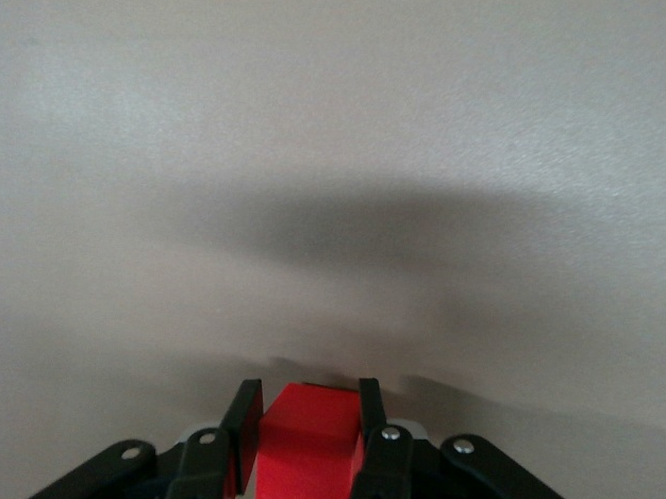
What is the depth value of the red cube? 12.9 cm
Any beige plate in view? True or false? false
